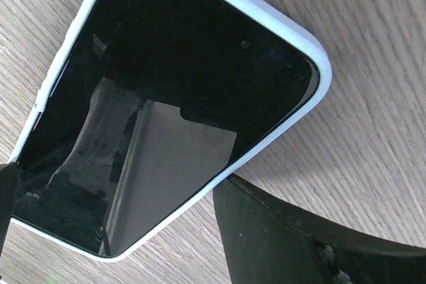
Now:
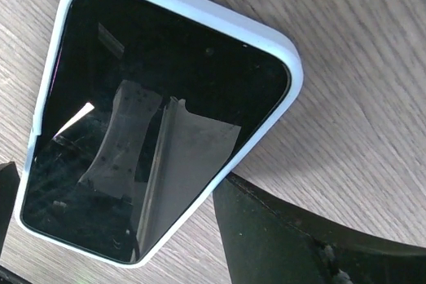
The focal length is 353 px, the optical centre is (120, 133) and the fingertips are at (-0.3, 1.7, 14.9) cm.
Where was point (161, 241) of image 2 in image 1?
[148, 235]
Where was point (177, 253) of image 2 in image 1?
[160, 248]
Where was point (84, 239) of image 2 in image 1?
[65, 229]
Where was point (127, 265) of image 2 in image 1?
[105, 259]
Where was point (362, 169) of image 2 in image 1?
[357, 167]
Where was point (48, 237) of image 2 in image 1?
[26, 225]
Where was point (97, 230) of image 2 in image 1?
[81, 220]
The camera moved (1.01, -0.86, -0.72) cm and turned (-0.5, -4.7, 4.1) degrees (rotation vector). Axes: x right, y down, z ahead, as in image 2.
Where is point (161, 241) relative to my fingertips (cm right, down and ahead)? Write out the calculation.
Match in image 1: (148, 235)
Lens distortion: small
With the camera's turn undone = (148, 235) rotated by (0.5, 4.7, -4.1) degrees = (184, 229)
Parallax in x = 184 − 161 = 23 px
Pixels from centre = 184 − 120 = 64 px
Depth = (focal length × move right − pixels from centre × move ahead) / parallax = (353 × 1.01 − 64 × (-0.72)) / 23 = (356.53 − (-46.08)) / 23 = 402.61 / 23 = 17.5 cm
Right of the camera = (x − centre x) × depth / focal length = (161 − 120) × 17.5 / 353 = 2.0 cm
Down from the camera = (y − centre y) × depth / focal length = (241 − 133) × 17.5 / 353 = 5.4 cm
From the fingertips = (right, down, depth) − fingertips = (2.0, 5.4, 17.5) − (-0.3, 1.7, 14.9) = (2.3, 3.7, 2.6) cm
Between the fingers? no
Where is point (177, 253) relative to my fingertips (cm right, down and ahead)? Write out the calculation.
Match in image 1: (160, 248)
Lens distortion: small
With the camera's turn undone = (160, 248) rotated by (0.5, 4.7, -4.1) degrees = (198, 242)
Parallax in x = 198 − 177 = 21 px
Pixels from centre = 198 − 120 = 78 px
Depth = (focal length × move right − pixels from centre × move ahead) / parallax = (353 × 1.01 − 78 × (-0.72)) / 21 = (356.53 − (-56.16)) / 21 = 412.69 / 21 = 19.7 cm
Right of the camera = (x − centre x) × depth / focal length = (177 − 120) × 19.7 / 353 = 3.2 cm
Down from the camera = (y − centre y) × depth / focal length = (253 − 133) × 19.7 / 353 = 6.7 cm
From the fingertips = (right, down, depth) − fingertips = (3.2, 6.7, 19.7) − (-0.3, 1.7, 14.9) = (3.5, 5.0, 4.8) cm
Between the fingers? no
